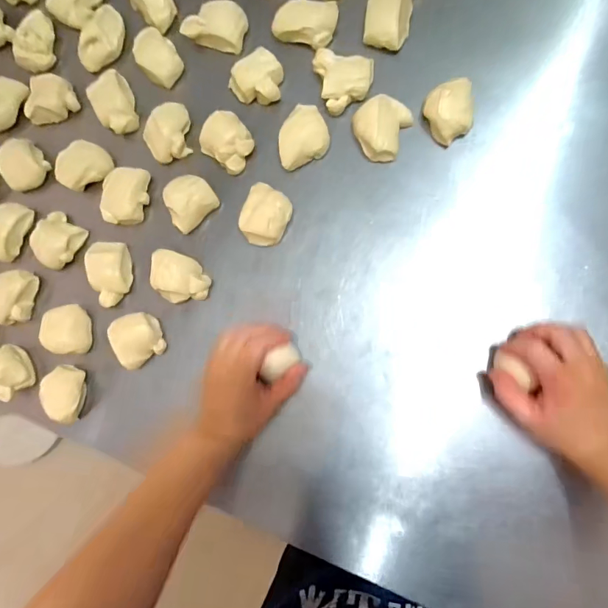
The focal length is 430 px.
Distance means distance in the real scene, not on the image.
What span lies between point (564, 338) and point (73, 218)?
0.587m

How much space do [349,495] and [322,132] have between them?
414mm

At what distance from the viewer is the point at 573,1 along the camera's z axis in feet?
1.740

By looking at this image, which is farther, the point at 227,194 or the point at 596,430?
the point at 227,194

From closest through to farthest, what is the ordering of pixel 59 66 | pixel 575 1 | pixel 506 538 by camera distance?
pixel 506 538, pixel 575 1, pixel 59 66

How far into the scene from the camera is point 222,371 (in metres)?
0.451

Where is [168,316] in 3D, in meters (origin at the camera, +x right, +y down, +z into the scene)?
(-0.162, 0.015, 0.522)

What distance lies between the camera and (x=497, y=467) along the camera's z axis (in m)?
0.471

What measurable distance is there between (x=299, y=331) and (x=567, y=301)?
0.970ft

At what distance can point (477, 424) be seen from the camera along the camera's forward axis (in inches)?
18.86

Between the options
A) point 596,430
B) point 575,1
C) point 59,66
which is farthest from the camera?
point 59,66

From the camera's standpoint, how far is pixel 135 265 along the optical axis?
0.547m

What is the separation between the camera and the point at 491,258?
19.08 inches

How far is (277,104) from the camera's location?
0.540 m

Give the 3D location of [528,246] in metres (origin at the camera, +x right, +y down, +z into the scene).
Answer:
(0.248, -0.063, 0.477)

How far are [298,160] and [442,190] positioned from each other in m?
0.171

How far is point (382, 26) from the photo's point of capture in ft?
1.648

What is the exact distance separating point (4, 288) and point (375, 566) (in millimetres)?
542

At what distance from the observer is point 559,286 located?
1.548 ft

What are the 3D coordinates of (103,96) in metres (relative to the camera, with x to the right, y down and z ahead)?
(-0.252, -0.261, 0.548)

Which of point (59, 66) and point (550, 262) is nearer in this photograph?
point (550, 262)

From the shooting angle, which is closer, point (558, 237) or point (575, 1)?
point (558, 237)

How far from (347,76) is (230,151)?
16.1 cm
